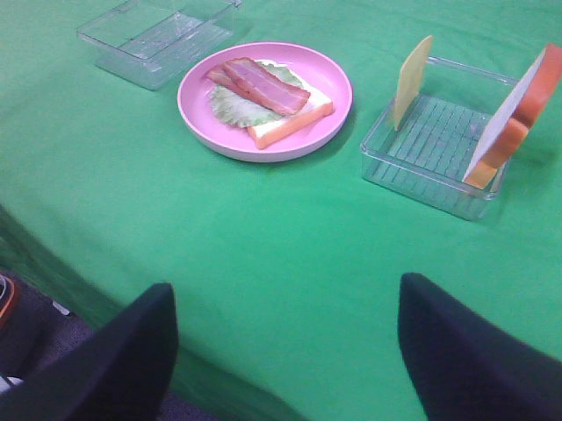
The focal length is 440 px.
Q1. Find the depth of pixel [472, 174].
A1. 43.2 cm

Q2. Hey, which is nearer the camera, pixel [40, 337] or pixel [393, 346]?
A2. Pixel [393, 346]

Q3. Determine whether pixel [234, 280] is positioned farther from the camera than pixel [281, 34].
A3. No

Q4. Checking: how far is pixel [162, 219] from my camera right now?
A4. 43.3 cm

